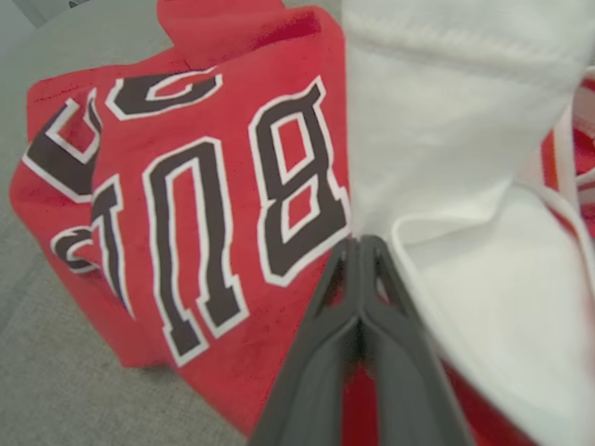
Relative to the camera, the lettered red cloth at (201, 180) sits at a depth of twelve centimetres.
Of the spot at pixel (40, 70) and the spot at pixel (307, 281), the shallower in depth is the spot at pixel (307, 281).
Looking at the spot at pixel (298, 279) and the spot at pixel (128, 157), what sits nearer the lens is the spot at pixel (298, 279).
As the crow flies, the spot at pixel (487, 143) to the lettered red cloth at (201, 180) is seven centimetres.
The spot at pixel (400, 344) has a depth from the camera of seven centimetres.
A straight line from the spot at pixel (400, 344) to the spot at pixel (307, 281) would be three centimetres long.
